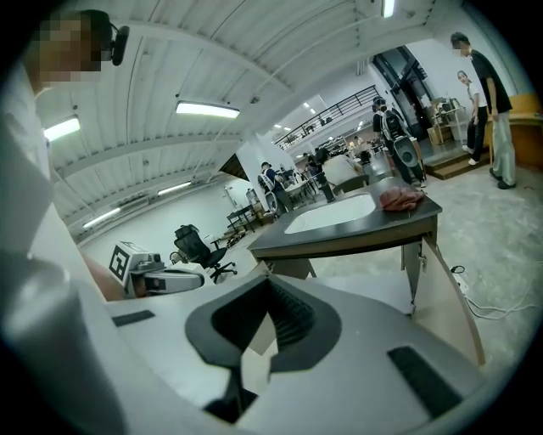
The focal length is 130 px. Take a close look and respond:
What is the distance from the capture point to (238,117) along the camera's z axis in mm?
2645

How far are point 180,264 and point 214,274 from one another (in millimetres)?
675

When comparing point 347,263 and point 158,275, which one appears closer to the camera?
point 158,275

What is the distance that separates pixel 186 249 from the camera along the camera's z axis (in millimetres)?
1961

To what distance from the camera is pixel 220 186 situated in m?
5.285

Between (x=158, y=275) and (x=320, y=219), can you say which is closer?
(x=158, y=275)

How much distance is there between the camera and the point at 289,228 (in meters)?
0.703

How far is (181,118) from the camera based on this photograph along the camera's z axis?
5.802 ft

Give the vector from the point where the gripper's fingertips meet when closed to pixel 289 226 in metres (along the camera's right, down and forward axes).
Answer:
(0.119, 0.020, 0.608)

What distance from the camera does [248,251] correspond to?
2.767m

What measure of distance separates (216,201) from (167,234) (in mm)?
2271

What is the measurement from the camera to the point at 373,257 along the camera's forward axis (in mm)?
986

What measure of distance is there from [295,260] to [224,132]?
11.571ft

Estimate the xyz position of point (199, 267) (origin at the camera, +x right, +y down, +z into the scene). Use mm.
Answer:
(-931, 715, 1507)

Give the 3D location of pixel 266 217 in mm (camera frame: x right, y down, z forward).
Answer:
(-98, 143, 4096)

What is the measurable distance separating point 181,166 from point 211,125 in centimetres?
169.7

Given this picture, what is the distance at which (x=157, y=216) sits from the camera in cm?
357.9

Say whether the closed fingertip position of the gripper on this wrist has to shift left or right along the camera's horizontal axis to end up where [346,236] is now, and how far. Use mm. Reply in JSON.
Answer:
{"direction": "right", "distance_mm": 255}

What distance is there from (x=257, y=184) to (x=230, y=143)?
61.68 inches

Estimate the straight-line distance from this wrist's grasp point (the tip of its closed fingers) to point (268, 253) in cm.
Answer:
52.1

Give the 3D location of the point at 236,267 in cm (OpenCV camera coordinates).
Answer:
(-64.1, 102.8, 230.0)

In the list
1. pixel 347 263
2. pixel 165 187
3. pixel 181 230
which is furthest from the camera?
pixel 165 187

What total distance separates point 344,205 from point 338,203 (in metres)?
0.041

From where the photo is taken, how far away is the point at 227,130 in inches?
117.09

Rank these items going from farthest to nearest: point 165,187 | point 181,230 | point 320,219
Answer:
1. point 165,187
2. point 181,230
3. point 320,219

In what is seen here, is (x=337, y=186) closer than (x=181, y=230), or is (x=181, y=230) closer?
(x=337, y=186)

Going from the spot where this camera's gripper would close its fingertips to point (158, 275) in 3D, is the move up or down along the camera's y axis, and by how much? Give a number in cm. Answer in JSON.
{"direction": "down", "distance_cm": 5.7}
